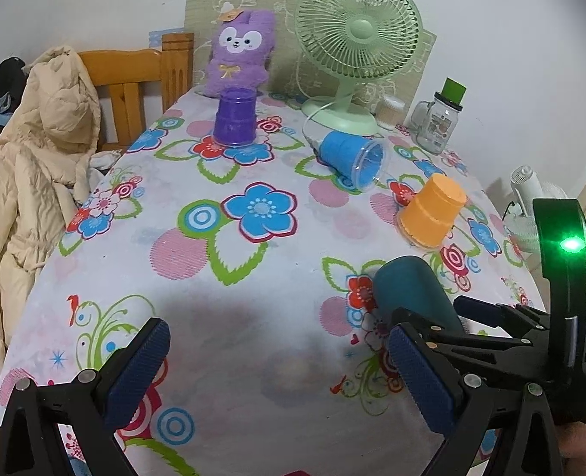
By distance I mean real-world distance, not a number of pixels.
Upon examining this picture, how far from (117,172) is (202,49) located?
41.9cm

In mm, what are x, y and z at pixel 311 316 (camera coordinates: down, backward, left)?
(67, -218, -16)

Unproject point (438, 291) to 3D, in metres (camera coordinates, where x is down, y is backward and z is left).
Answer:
(0.042, -0.186, -0.117)

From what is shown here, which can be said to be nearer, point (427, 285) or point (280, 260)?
point (427, 285)

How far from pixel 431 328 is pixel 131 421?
21.4 centimetres

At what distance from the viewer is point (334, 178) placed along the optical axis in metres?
0.36

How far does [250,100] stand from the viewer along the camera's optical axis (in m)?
0.33

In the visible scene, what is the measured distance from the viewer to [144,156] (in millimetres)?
322

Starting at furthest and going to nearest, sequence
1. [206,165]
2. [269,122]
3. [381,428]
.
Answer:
[269,122]
[206,165]
[381,428]

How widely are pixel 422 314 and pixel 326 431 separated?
11.2cm

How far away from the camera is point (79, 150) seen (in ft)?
1.65

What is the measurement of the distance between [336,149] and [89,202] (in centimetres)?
32.6

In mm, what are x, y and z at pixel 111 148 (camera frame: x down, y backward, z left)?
(-273, -618, 535)

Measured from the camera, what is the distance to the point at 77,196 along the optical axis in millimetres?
374

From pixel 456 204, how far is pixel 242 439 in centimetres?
30.4

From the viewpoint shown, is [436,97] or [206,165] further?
[436,97]

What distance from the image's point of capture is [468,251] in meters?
0.33

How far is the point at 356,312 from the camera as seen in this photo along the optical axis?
0.23m

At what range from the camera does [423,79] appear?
1.761 feet

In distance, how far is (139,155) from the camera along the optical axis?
0.32 meters

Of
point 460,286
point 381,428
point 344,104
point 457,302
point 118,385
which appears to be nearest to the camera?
point 118,385

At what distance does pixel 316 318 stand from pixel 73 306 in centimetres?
21.7

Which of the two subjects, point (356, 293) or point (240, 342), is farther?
point (356, 293)
